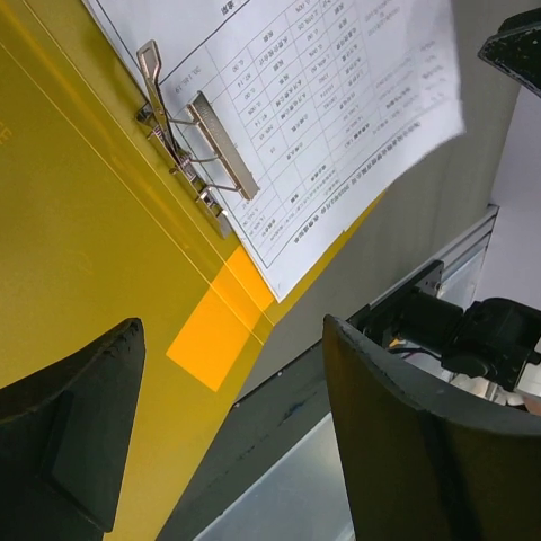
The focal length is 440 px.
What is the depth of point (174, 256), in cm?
25.4
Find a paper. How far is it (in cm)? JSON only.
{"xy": [331, 95], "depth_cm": 29.8}
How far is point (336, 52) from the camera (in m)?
0.285
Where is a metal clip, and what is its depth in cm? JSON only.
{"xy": [153, 115], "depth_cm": 21.3}
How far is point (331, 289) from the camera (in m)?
0.411
